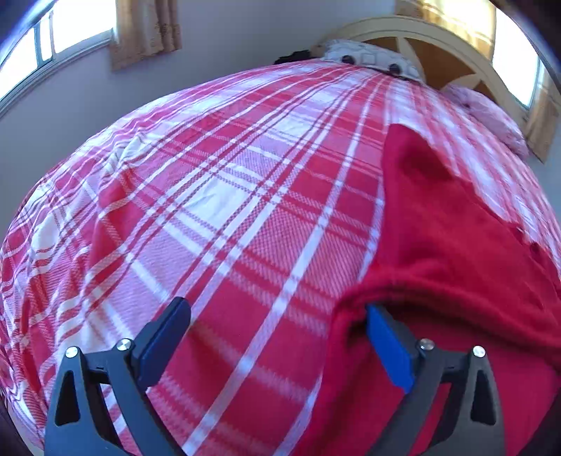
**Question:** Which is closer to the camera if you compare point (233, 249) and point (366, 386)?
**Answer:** point (366, 386)

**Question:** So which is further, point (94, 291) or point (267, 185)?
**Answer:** point (267, 185)

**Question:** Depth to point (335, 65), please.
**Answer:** approximately 24.6 inches

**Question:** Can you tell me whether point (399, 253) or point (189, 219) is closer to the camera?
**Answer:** point (399, 253)

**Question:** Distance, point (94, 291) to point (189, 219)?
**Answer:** approximately 3.1 inches

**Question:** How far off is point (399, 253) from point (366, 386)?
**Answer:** approximately 2.8 inches

